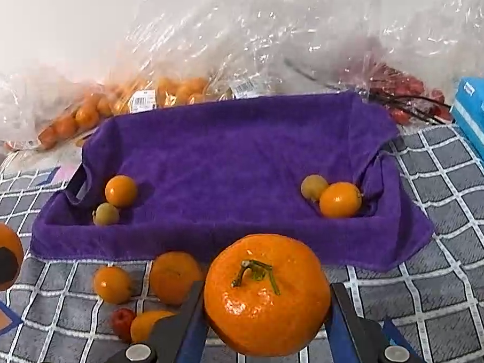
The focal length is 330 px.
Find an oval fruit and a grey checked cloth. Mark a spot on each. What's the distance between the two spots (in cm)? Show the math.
Oval fruit: pixel (277, 306), depth ≈ 9.8 cm
Grey checked cloth: pixel (461, 308), depth ≈ 20.1 cm
Offset across the image ≈ 14.4 cm
Depth offset = 20.1 - 9.8 = 10.3 cm
Straight-line distance = √(offset across the image² + depth offset²) = √(14.4² + 10.3²) = 17.7 cm
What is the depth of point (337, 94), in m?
0.37
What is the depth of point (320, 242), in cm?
24.4
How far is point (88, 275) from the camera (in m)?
0.27
